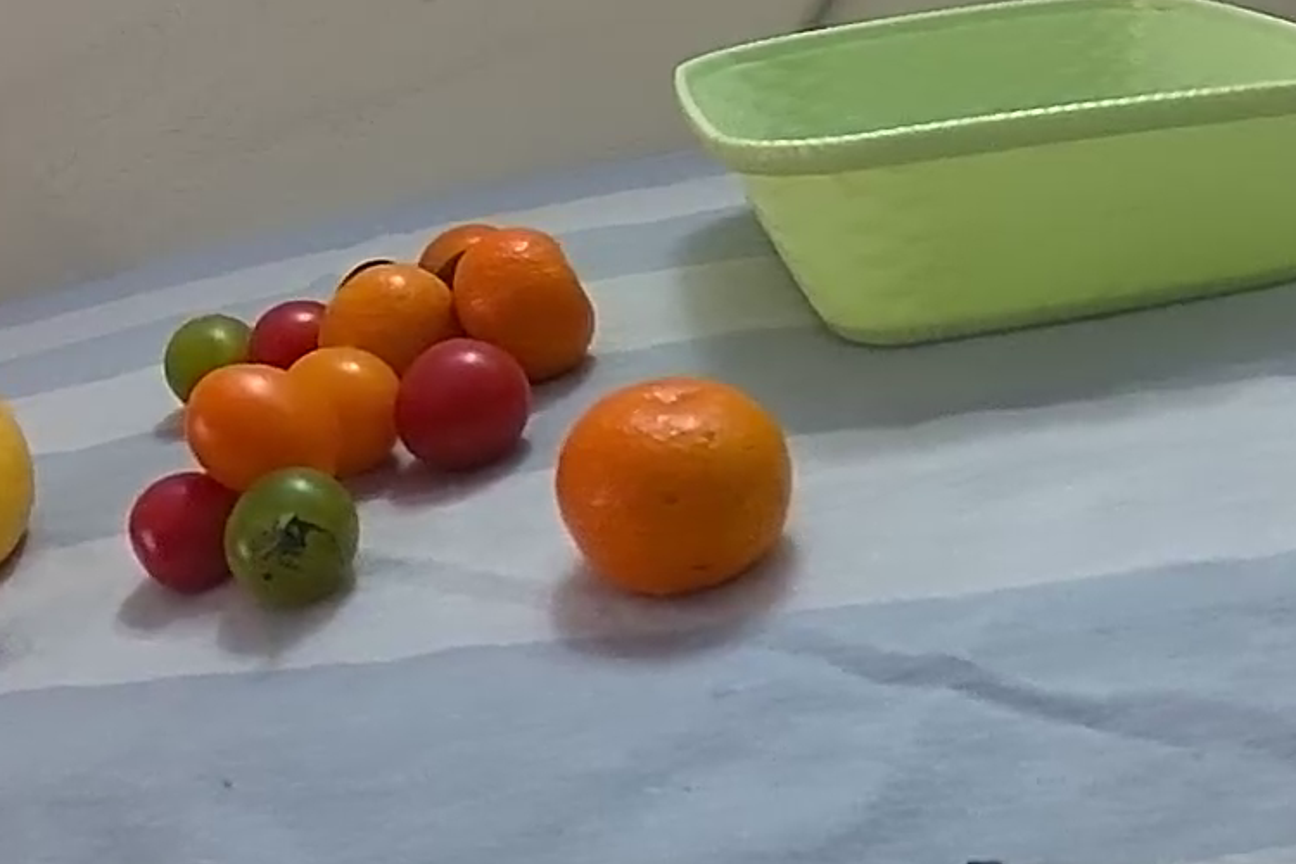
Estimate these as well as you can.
**Compared with the light green basket near (1049, 182), is the lone mandarin on the right or the left in the picture?**
left

**If the light green basket near (1049, 182) were slid to the lone mandarin, which way would it move in the image, down or up?**
down

**Estimate the width of the lone mandarin: is it above 2.1 centimeters?**
Yes

